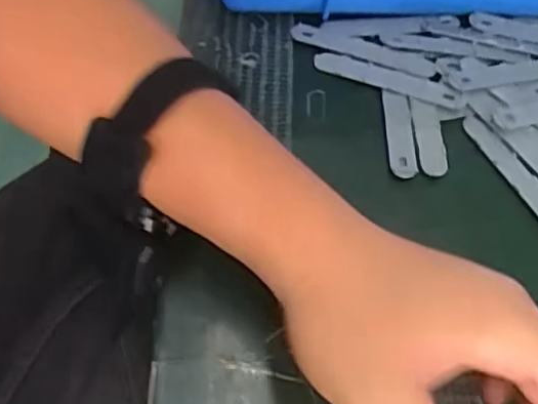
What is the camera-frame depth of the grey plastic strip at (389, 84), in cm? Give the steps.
Edge pixels: (314, 57), (465, 103)
Actual span across the line of sight ~ 10.1 cm
Span in the image = sqrt((465 - 314)**2 + (103 - 57)**2) = 158 px
Focal length ~ 620 px
Depth = focal length * actual span / span in the image = 620 * 10.1 / 158 = 39.6 cm
